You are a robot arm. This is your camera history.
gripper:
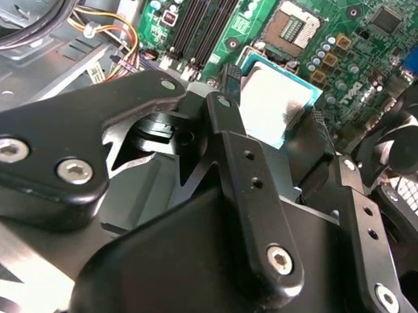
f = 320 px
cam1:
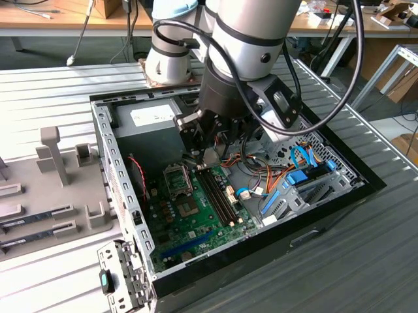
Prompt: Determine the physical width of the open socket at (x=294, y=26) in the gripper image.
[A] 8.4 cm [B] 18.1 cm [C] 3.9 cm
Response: [C] 3.9 cm

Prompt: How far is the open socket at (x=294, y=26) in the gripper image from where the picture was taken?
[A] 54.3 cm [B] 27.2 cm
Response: [B] 27.2 cm

